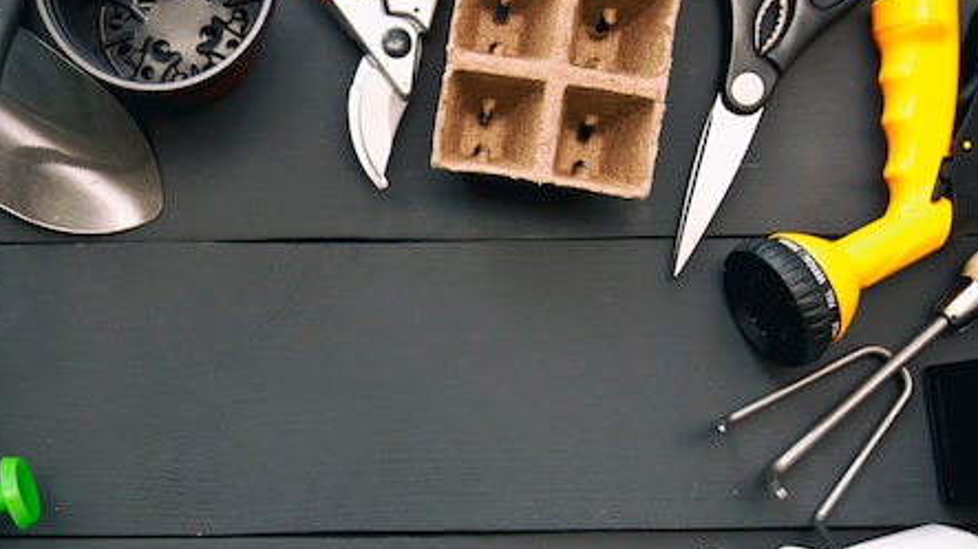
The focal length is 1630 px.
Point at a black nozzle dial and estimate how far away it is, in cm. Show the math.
Pixel: (782, 300)
Opposite edges: (745, 243), (817, 356)
Apparent size = √((817 - 745)² + (356 - 243)²) = 134 px
True size ≈ 6.5 cm
Depth = focal length × true size / apparent size = 1630 × 6.5 / 134 = 79.1 cm
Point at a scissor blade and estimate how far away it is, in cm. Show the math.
Pixel: (711, 175)
Opposite edges: (674, 276), (736, 113)
Apparent size = √((736 - 674)² + (276 - 113)²) = 174 px
True size ≈ 8.9 cm
Depth = focal length × true size / apparent size = 1630 × 8.9 / 174 = 83.4 cm
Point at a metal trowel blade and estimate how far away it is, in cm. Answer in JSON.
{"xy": [29, 131], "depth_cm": 83.6}
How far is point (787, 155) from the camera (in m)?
0.844
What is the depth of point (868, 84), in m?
0.843
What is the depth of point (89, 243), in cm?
84.1
